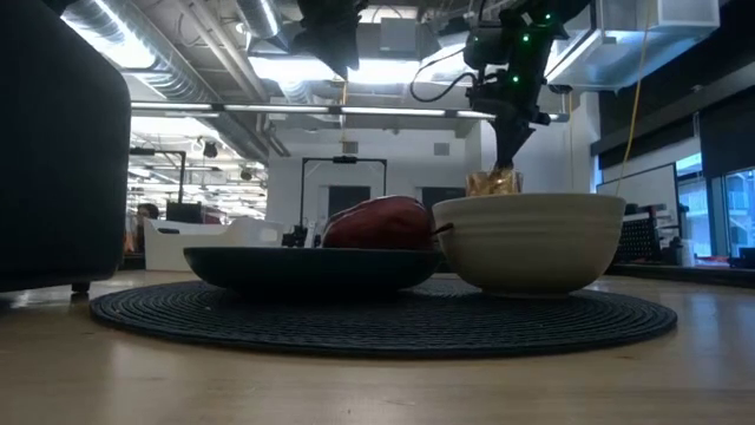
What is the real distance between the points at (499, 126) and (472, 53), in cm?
13.2
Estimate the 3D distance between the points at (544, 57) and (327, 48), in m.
0.329
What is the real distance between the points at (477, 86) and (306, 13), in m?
0.283
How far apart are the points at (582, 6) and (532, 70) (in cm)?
11.1
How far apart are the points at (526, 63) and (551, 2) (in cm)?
8.4
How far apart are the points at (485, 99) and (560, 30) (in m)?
0.142
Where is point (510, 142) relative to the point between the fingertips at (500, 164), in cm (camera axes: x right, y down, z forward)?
0.5, -3.2, -3.2
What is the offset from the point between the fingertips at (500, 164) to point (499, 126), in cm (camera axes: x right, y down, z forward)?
-1.1, -5.7, -2.8
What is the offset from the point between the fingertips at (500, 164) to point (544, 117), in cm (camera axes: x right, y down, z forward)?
7.2, -7.9, -0.3
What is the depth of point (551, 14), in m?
0.566
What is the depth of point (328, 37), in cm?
55.4
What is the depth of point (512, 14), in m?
0.579
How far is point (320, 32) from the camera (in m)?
0.596
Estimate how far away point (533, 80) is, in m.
0.574
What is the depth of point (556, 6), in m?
0.552
